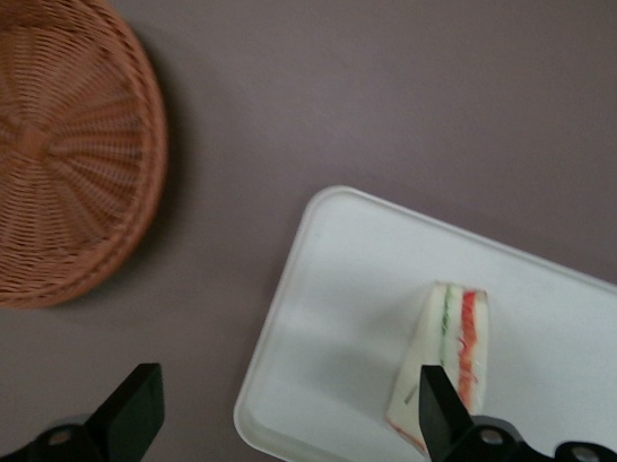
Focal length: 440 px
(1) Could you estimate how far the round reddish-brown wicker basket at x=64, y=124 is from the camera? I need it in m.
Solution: 0.406 m
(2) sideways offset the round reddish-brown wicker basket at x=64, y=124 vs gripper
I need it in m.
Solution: Left by 0.231 m
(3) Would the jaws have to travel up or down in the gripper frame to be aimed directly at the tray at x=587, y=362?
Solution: Down
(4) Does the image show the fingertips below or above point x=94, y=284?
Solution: Below
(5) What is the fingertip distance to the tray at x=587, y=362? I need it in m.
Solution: 0.343 m
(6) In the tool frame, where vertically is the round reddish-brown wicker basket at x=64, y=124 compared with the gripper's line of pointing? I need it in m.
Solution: Up by 0.108 m
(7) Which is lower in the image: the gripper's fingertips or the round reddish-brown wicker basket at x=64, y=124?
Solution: The gripper's fingertips
